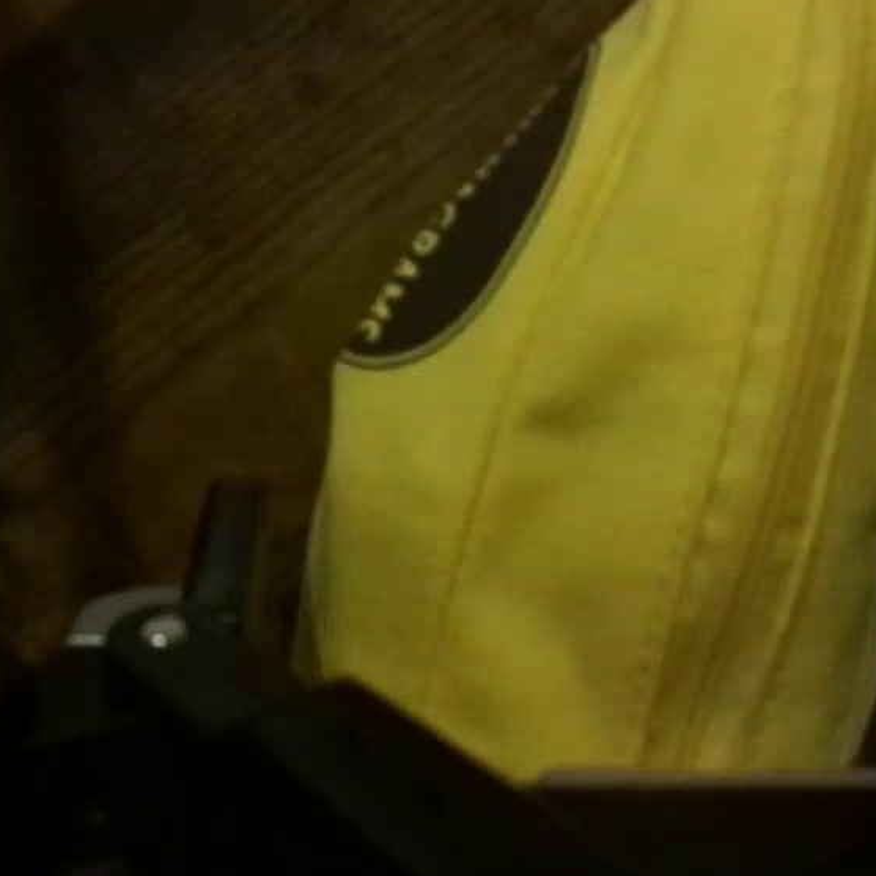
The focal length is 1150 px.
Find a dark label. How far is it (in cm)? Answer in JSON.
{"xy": [456, 260], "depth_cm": 15.1}
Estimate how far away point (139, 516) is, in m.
0.193
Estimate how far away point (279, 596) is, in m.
0.195
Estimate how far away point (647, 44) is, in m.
0.144
